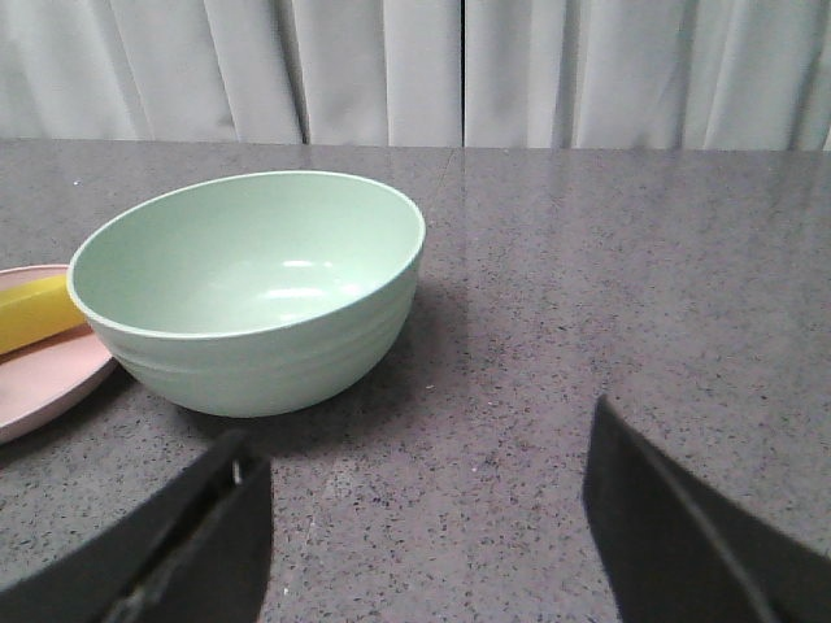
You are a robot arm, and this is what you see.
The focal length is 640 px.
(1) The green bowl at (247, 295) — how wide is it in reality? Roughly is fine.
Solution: 6 inches
